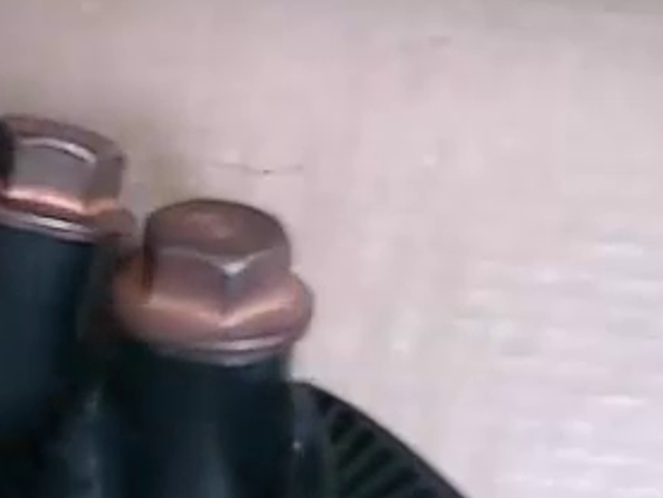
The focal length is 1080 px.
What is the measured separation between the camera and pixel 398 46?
126 millimetres

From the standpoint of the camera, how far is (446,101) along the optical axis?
0.129 m

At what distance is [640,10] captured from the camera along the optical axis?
0.130 metres

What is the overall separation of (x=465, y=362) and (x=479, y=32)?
40mm

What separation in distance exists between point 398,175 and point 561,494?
47mm

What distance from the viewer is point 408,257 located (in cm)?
13.2

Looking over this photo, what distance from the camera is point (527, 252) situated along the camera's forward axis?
0.135 metres

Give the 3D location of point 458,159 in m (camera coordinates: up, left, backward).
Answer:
(0.011, -0.015, -0.131)

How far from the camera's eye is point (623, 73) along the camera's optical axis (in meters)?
0.131

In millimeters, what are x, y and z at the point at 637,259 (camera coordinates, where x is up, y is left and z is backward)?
(-1, -37, -137)

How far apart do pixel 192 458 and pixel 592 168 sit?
0.059m

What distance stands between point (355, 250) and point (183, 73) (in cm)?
3.0

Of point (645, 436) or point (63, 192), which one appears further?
point (645, 436)

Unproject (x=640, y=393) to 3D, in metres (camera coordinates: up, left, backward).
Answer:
(-0.018, -0.038, -0.141)

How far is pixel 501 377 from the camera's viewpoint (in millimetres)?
137

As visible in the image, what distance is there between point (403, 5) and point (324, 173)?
0.070 feet

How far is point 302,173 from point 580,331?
40 millimetres

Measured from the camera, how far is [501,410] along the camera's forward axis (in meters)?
0.138

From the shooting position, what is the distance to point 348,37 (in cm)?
12.5
